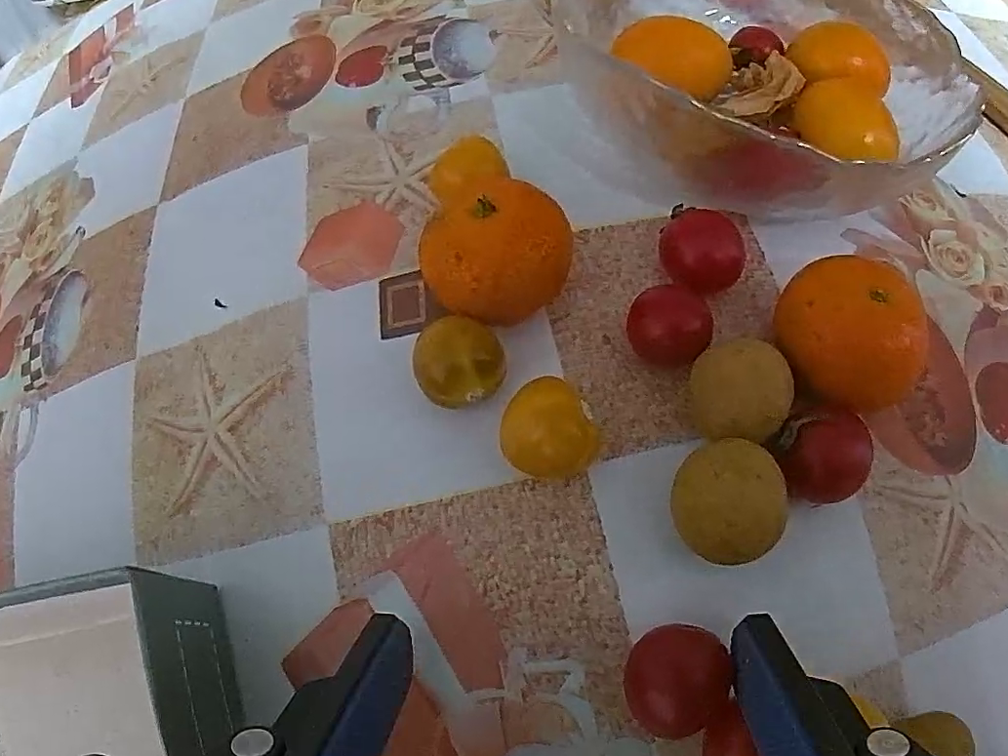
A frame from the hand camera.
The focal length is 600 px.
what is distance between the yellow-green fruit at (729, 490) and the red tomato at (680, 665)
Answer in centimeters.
4 centimeters.
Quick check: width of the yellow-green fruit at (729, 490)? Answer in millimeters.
24 millimeters.
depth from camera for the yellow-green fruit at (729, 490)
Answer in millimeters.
116 millimeters.
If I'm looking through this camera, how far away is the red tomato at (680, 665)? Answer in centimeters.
11 centimeters.
